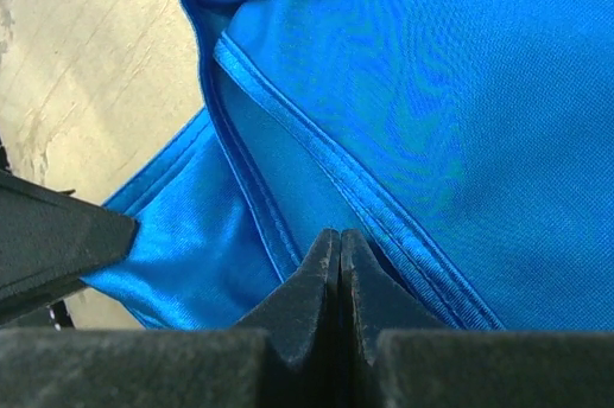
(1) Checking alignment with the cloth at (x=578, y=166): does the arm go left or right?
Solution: Right
